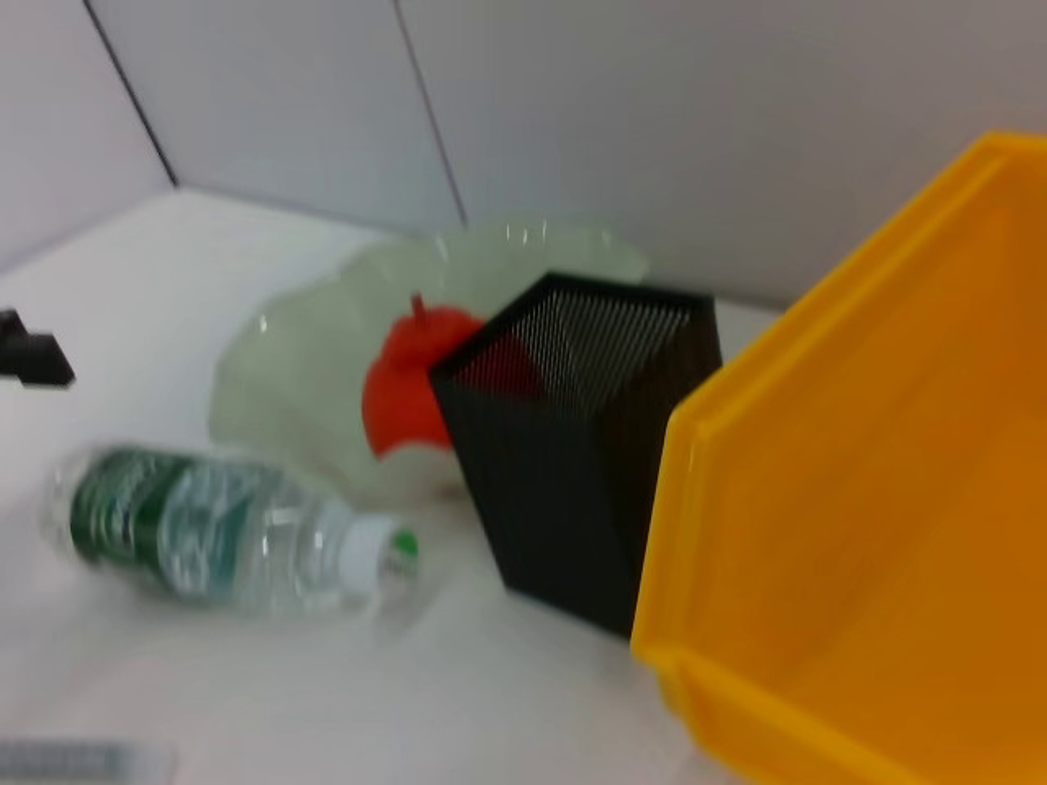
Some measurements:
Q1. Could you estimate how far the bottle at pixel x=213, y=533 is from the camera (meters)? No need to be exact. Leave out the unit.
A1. 0.40

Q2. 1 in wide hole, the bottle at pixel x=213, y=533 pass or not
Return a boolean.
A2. false

